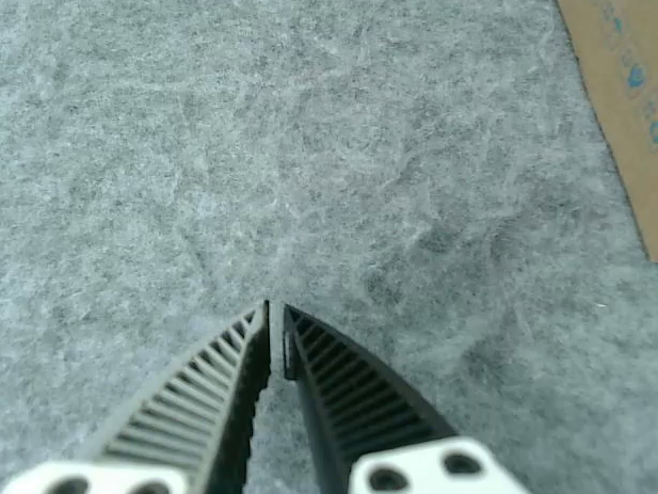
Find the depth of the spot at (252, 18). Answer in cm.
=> 19.9cm
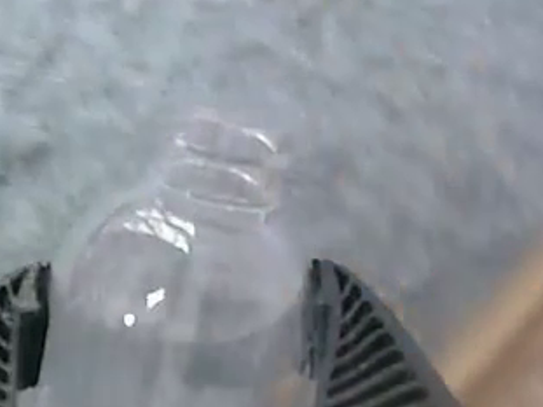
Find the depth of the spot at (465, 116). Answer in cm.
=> 30.6cm
